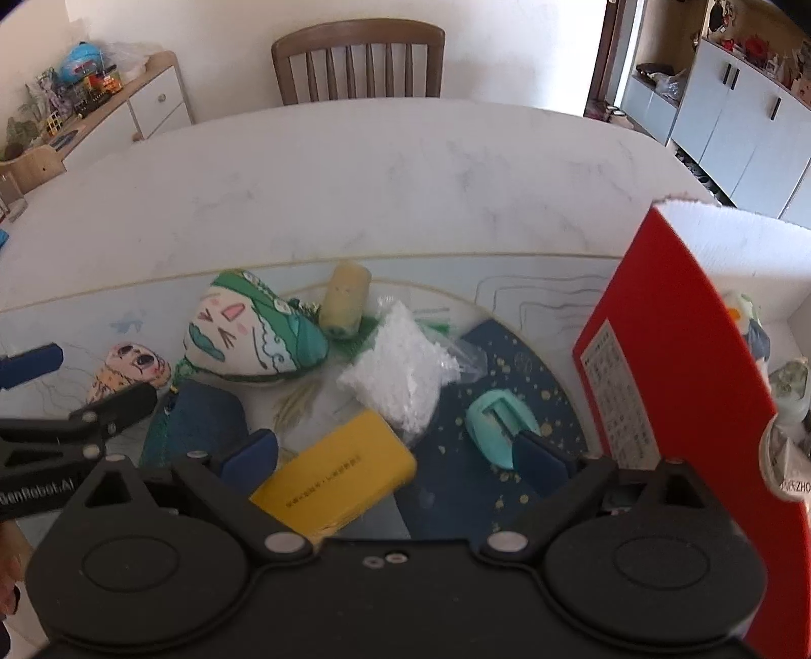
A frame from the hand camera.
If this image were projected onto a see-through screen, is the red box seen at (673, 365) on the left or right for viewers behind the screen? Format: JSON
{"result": "left"}
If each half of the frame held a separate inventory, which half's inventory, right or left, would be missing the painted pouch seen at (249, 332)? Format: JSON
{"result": "right"}
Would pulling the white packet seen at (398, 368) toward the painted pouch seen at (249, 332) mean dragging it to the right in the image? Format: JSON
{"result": "no"}
